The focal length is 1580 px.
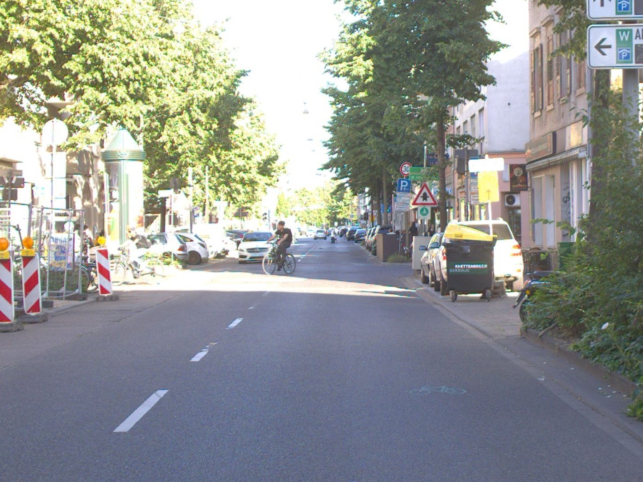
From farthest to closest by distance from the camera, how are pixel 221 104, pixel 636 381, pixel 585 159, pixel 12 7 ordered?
pixel 221 104 > pixel 585 159 > pixel 12 7 > pixel 636 381

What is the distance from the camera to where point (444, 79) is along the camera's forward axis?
44.7 m

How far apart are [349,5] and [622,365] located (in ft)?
105

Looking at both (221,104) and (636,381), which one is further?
(221,104)

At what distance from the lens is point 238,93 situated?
61.6 m

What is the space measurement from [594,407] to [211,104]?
4771 cm

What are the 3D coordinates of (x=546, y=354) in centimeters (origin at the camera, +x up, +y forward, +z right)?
(-136, 1895, 271)

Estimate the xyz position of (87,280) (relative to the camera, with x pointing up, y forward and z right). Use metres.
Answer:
(-0.90, 36.42, -5.38)

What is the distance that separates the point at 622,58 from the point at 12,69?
2022 cm

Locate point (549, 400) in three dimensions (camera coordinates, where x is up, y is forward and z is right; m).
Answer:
(-1.42, 14.07, 2.04)

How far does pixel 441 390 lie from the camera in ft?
48.8

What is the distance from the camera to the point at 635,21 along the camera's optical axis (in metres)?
18.1

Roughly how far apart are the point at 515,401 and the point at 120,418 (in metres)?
3.62

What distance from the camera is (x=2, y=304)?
29.7 m

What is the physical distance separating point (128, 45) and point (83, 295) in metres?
5.91

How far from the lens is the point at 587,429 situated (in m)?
12.2

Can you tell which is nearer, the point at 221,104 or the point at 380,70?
the point at 380,70

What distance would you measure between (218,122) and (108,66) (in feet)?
81.8

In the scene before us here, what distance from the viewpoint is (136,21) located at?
35.6m

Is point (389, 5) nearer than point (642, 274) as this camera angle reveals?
No

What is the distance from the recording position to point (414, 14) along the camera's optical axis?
44818mm

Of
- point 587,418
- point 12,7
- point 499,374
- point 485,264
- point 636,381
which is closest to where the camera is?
point 587,418

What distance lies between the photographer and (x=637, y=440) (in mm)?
11553
